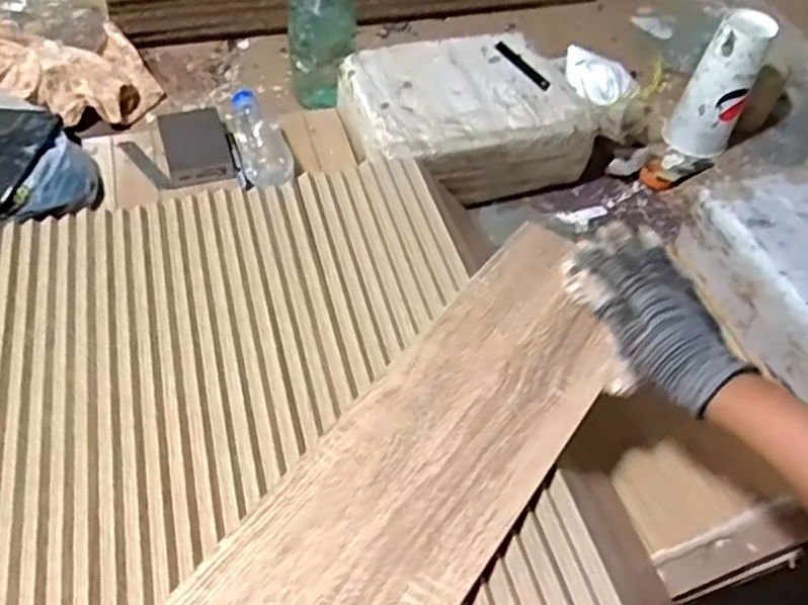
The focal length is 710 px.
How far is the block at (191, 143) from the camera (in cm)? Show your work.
Edges: (188, 110), (203, 183)
Real size ≈ 8.4 cm
Size in the image = √((203 - 188)² + (183 - 110)²) = 75 px
Depth = focal length · real size / size in the image = 710 · 8.4 / 75 = 79.5 cm
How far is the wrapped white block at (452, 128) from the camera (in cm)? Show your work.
Edges: (348, 135), (591, 106)
Real size ≈ 29.5 cm
Size in the image = √((591 - 348)² + (135 - 106)²) = 245 px
Depth = focal length · real size / size in the image = 710 · 29.5 / 245 = 85.5 cm
